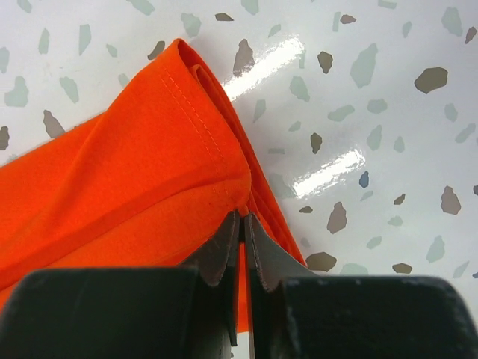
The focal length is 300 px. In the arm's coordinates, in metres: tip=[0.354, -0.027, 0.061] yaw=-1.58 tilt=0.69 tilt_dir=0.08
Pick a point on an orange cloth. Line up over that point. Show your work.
Orange cloth: pixel (131, 190)
Where the gripper would land: (245, 208)
Offset right in the image ≈ -0.072 m
Offset up in the image ≈ 0.007 m
Image right, in the arm's axes = (cos(yaw), sin(yaw)) = (cos(-1.58), sin(-1.58)) = (-0.009, -1.000)
Image up, in the arm's axes = (-sin(yaw), cos(yaw)) = (1.000, -0.009)
Move = offset right * image right + offset up * image up = -0.072 * (-0.009, -1.000) + 0.007 * (1.000, -0.009) = (0.008, 0.072) m
Goal = tip + move = (0.354, -0.027) + (0.008, 0.072) = (0.362, 0.045) m
Length of the move = sqrt(0.008^2 + 0.072^2) = 0.072 m
Lined up to begin with (within 0.02 m)? 0.072 >= 0.02, so no
